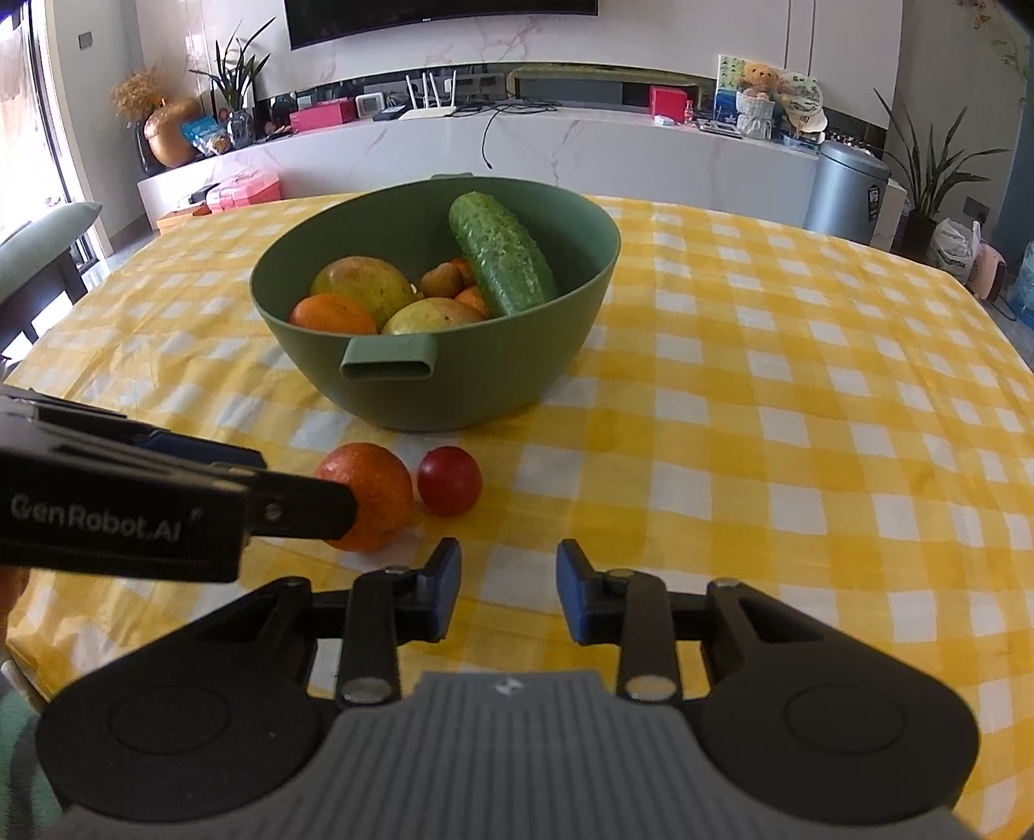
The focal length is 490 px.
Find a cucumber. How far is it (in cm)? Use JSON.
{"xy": [511, 269], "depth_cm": 22.5}
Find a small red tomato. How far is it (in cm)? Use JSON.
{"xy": [446, 473], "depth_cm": 20.1}
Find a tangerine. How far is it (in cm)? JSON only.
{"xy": [379, 479], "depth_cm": 18.2}
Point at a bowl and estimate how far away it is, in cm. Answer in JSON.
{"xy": [468, 375], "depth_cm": 19.1}
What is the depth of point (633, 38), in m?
1.252
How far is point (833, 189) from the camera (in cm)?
110.0
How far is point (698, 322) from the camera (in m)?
0.310
